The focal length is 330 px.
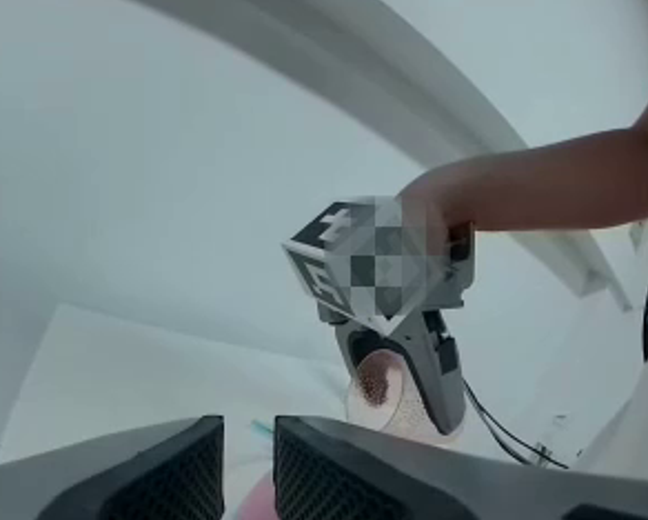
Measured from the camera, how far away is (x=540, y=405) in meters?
1.801

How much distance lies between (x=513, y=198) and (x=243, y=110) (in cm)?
51.5

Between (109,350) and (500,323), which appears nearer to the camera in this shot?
(109,350)

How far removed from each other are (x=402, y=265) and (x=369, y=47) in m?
0.645

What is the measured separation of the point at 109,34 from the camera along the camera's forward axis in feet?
1.457

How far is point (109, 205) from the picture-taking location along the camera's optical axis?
531 mm

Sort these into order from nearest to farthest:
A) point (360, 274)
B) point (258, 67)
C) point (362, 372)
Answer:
point (360, 274) → point (362, 372) → point (258, 67)

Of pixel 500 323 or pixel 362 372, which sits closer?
pixel 362 372

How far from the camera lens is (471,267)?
0.912ft

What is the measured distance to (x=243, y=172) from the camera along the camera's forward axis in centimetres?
63.7

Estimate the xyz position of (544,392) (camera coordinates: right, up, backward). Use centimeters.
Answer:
(129.4, -74.5, -177.3)

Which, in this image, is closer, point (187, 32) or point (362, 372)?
point (362, 372)

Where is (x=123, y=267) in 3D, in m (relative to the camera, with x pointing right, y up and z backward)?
(-0.386, -0.016, -0.574)

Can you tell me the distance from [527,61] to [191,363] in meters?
1.043

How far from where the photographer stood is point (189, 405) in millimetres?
446

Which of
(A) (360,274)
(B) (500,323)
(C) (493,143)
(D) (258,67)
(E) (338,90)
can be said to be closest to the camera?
(A) (360,274)

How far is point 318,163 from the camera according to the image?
70.9 cm

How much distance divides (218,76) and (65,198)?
36.8 cm

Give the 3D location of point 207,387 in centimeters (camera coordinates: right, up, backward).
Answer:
(-18.7, -21.5, -51.3)

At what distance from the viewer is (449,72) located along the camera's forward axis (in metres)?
0.656

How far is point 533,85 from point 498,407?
1.391m

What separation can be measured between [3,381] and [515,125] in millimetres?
1338

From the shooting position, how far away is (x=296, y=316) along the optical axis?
31.47 inches
